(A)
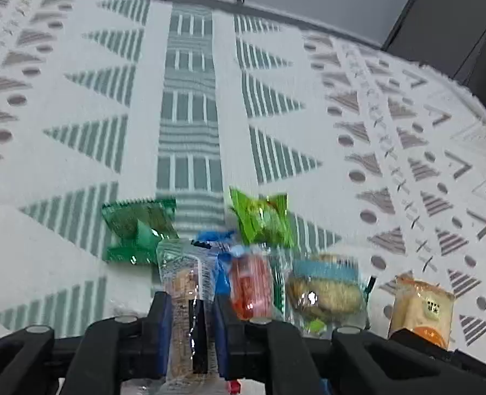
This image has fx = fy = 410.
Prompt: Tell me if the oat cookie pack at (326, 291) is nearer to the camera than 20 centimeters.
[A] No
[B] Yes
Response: [A] No

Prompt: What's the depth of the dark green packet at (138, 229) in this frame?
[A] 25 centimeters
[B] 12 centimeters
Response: [A] 25 centimeters

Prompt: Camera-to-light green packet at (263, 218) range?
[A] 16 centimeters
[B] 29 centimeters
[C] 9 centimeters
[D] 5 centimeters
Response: [B] 29 centimeters

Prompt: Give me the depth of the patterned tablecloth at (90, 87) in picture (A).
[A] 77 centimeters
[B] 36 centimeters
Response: [B] 36 centimeters

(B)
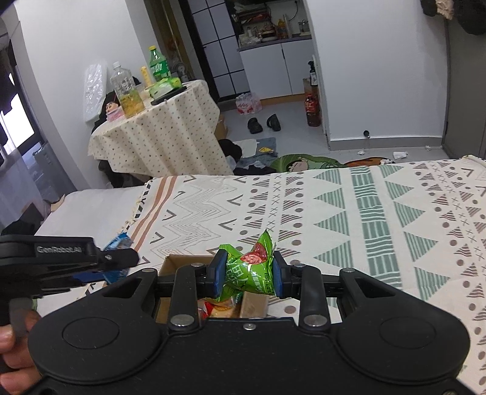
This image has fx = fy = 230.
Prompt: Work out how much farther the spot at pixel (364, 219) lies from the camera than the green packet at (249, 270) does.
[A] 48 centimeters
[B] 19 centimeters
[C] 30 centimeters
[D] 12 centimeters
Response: [C] 30 centimeters

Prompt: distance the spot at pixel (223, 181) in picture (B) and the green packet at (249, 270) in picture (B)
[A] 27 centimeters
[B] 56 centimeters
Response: [B] 56 centimeters

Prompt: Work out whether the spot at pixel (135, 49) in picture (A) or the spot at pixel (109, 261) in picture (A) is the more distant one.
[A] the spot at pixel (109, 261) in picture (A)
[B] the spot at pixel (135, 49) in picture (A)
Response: [B] the spot at pixel (135, 49) in picture (A)

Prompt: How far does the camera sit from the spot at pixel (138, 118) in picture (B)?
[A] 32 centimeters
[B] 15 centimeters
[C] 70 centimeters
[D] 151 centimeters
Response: [C] 70 centimeters

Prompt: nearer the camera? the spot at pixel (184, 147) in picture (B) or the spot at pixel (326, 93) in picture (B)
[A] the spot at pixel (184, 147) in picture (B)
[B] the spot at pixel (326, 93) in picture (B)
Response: [A] the spot at pixel (184, 147) in picture (B)

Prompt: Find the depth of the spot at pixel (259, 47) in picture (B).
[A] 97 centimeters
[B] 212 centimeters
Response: [B] 212 centimeters

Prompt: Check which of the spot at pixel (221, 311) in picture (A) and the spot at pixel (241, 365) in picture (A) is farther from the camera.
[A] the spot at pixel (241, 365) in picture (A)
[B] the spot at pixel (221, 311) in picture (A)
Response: [B] the spot at pixel (221, 311) in picture (A)

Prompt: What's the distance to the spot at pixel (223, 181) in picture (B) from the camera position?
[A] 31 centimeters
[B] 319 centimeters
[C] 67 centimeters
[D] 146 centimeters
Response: [C] 67 centimeters

